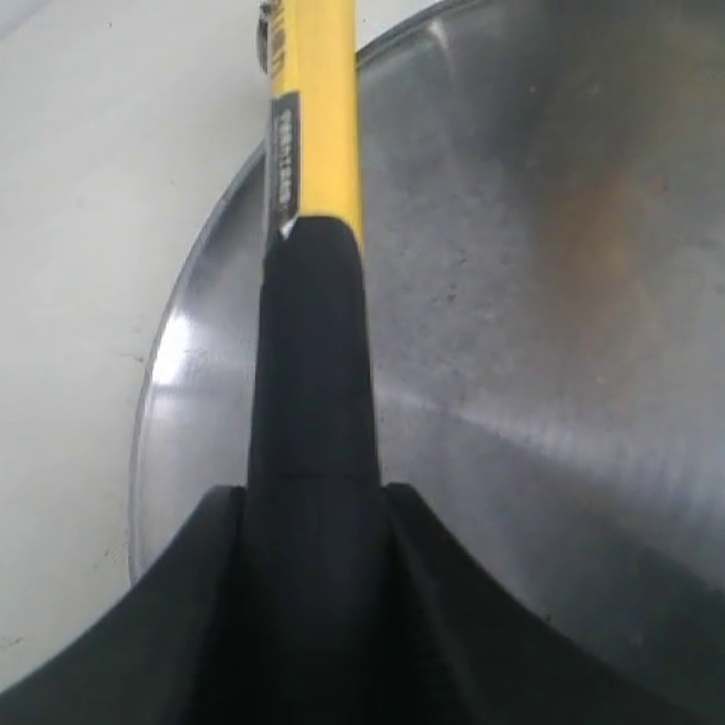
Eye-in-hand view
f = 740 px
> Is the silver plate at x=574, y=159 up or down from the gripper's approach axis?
Up.
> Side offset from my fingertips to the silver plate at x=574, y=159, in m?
0.06 m to the right.
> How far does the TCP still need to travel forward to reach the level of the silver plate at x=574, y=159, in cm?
Around 7 cm.
